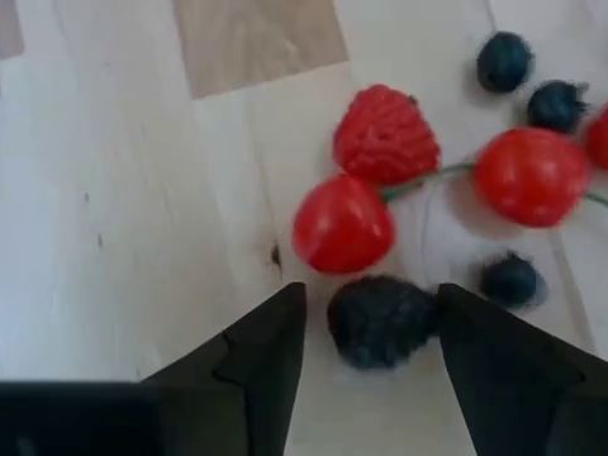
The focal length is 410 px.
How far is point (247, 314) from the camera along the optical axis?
0.084m

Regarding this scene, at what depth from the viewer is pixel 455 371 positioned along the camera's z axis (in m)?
0.090

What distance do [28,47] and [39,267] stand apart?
0.063 m

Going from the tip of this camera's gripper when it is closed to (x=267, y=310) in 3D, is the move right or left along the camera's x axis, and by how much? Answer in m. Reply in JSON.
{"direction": "left", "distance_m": 0.026}

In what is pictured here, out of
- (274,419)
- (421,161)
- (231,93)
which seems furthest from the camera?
(231,93)

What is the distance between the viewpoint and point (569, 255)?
0.104 meters

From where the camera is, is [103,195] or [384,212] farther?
[103,195]

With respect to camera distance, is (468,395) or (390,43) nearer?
(468,395)

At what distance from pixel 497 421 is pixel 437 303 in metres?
0.033

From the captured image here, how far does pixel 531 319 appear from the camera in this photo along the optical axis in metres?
0.104

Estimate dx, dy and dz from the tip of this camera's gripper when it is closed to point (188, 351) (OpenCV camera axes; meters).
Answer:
(-0.049, 0.014, 0.003)

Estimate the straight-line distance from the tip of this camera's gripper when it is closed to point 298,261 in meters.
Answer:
0.023

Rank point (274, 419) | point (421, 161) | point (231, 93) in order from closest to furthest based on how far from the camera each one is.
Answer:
point (274, 419) → point (421, 161) → point (231, 93)

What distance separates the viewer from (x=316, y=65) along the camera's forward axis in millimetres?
115

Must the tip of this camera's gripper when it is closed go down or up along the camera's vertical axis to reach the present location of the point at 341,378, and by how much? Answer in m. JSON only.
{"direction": "down", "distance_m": 0.021}

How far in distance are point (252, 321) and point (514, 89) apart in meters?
0.088

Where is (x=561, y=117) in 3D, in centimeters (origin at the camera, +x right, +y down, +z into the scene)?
(6.5, -2.8, 9.7)

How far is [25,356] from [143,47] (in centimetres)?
9.1

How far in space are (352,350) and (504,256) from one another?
48mm

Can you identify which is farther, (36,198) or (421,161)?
(36,198)

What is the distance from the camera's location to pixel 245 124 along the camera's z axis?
0.115 metres

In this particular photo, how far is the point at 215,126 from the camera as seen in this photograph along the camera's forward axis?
0.116m

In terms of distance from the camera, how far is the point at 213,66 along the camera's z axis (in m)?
0.117

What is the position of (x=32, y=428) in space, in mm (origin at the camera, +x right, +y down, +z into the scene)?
(-24, 17, 37)

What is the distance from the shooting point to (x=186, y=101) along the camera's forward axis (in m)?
0.117

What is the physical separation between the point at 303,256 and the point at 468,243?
0.046m

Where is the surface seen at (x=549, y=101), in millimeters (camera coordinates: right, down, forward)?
(62, -32, 98)
